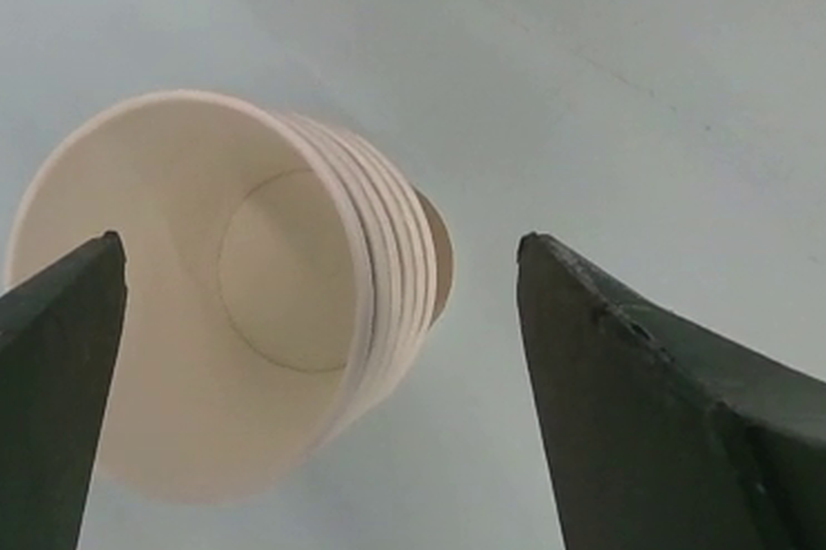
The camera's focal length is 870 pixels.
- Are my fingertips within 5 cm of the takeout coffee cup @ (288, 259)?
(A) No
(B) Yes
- (A)
